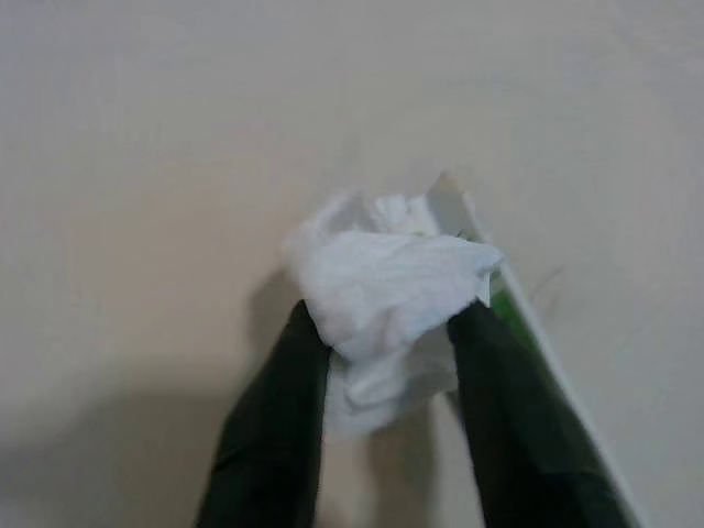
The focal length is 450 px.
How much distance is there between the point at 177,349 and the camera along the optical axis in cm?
10.7

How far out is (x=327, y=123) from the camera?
0.14 meters

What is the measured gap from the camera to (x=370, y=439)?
10.6cm

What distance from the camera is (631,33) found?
19.8cm

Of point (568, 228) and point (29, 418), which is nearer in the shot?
point (29, 418)

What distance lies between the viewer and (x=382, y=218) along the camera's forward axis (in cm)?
11.2

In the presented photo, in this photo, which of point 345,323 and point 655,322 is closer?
point 345,323

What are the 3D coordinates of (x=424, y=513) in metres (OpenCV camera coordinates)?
(0.015, 0.055, 0.099)

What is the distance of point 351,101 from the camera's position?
0.15 metres

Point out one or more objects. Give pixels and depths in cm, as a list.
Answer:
- crumpled white tissue (385, 289): 8.8 cm

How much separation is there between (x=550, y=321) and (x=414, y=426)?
52mm

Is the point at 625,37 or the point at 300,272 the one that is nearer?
the point at 300,272

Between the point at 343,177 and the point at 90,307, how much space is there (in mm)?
76

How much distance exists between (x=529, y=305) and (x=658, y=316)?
4.3 cm

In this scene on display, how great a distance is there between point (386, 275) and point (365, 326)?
0.040 feet

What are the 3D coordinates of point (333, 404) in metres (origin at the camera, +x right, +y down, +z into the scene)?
(-0.005, 0.029, 0.095)

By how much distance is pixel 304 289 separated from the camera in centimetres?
9.1

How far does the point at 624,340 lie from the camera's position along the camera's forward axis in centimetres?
12.8
